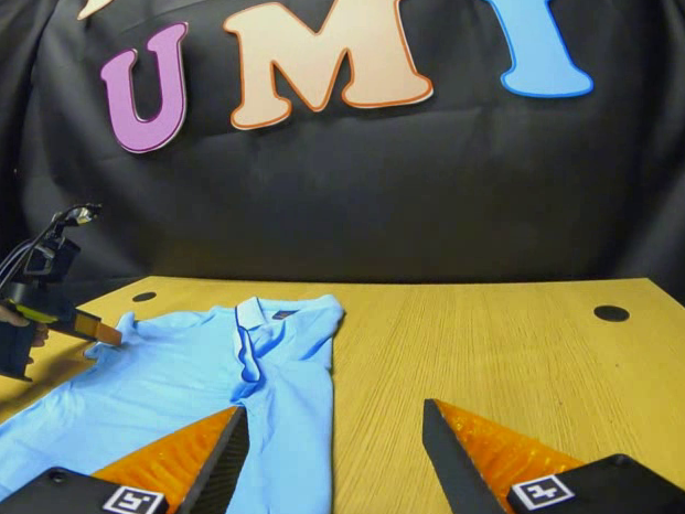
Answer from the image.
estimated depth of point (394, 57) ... 0.50 meters.
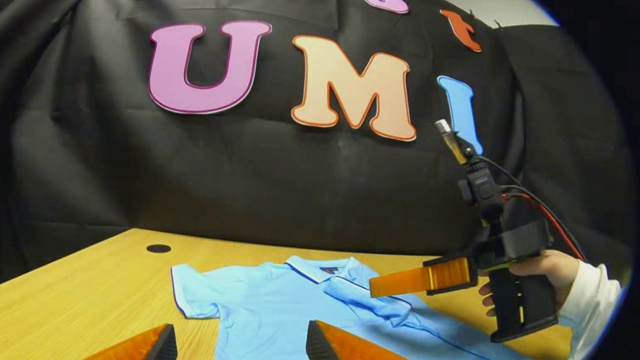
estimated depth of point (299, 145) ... 0.62 meters.
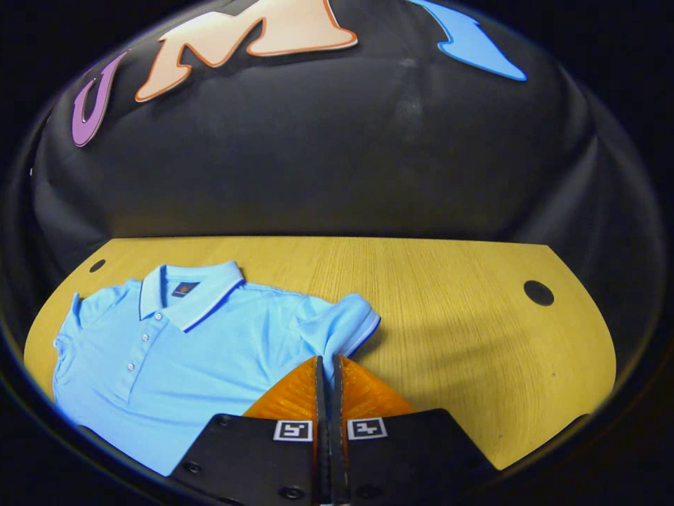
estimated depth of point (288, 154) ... 0.28 meters.
